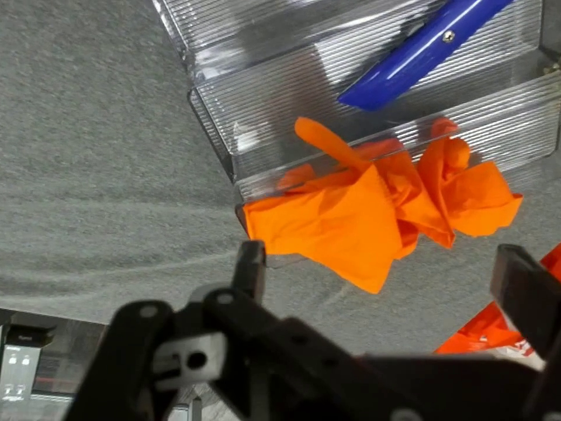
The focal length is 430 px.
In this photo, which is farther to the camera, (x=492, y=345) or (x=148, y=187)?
(x=492, y=345)

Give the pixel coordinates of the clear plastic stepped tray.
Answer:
(292, 87)

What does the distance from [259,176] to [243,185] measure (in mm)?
13

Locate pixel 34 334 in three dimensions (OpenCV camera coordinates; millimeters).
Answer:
(-929, 470, 1679)

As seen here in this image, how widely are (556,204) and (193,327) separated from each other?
48.0 cm

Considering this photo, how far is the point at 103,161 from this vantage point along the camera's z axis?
38.6cm

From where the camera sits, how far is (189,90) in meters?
0.348

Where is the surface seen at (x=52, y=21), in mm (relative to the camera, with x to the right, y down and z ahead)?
(-158, -131, 308)

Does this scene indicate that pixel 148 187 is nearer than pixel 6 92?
No

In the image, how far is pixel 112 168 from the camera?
1.285 ft

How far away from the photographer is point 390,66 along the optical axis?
30.3 centimetres

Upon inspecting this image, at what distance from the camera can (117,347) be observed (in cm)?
9.6

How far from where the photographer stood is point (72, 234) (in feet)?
1.436

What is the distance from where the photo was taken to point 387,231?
0.274m

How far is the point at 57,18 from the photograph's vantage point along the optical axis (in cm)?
30.7

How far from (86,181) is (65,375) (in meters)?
1.872

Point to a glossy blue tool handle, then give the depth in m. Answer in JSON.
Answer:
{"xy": [426, 55], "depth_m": 0.291}

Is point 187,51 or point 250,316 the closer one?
point 250,316
